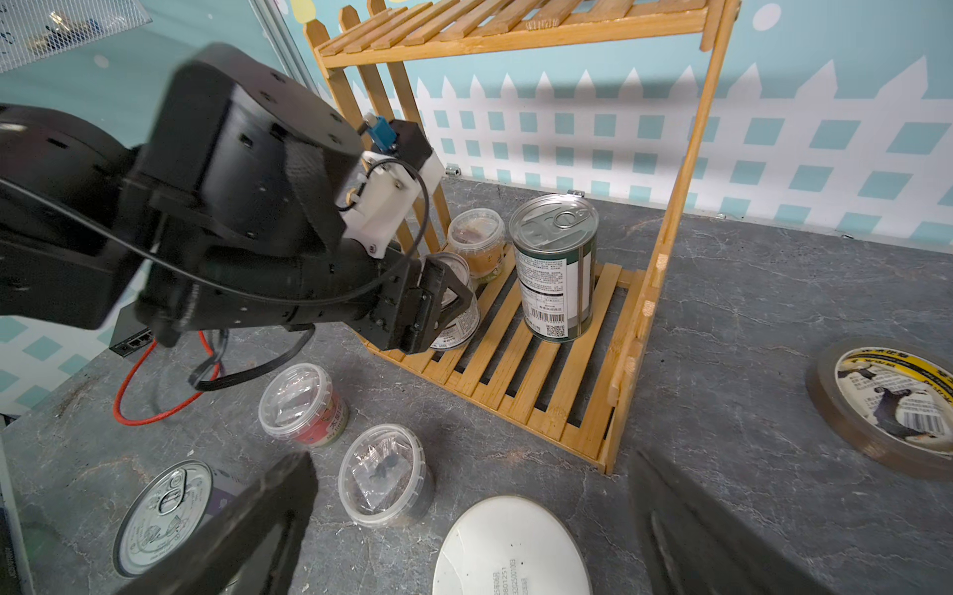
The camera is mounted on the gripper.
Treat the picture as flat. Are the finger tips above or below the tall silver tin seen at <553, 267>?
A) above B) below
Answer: B) below
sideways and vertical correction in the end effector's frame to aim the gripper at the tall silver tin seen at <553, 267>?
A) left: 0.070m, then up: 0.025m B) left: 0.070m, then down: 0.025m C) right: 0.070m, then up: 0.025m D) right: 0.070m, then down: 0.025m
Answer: D) right: 0.070m, then down: 0.025m
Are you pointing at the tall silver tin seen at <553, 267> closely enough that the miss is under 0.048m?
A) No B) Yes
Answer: A) No
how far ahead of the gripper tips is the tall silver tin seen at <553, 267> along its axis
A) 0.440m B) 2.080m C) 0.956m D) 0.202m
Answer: D) 0.202m
